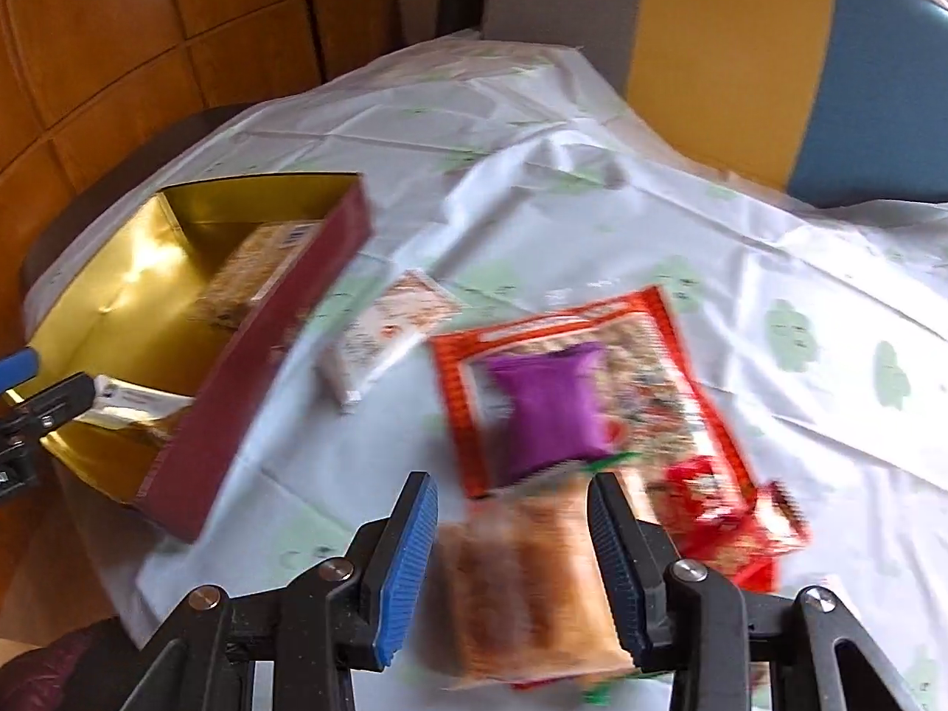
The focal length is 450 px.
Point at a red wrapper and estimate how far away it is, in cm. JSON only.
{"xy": [728, 512], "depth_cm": 18.6}
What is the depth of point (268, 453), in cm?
22.9
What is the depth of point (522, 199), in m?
0.359
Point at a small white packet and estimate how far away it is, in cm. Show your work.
Pixel: (388, 333)
Endpoints: (328, 384), (439, 285)
Size in pixels = sqrt((439 - 328)^2 + (384 - 285)^2) = 149 px
Physical size: about 9.0 cm
Depth = focal length * physical size / size in pixels = 450 * 9.0 / 149 = 27.2 cm
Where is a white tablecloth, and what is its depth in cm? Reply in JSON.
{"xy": [851, 363], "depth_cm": 26.6}
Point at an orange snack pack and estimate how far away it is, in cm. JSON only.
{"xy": [530, 591], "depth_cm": 15.6}
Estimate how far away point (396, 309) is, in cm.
26.3
